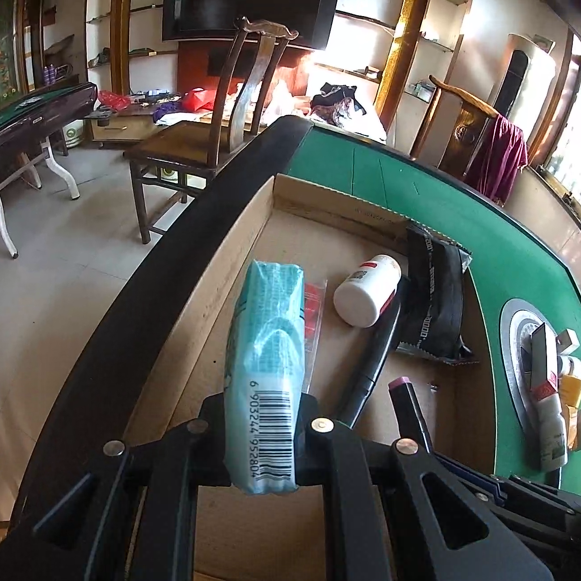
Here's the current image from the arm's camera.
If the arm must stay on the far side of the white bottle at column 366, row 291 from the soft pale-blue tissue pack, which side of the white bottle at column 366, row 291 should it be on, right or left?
Right.
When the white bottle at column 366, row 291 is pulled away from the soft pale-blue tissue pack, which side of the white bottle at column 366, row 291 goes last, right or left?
Left.
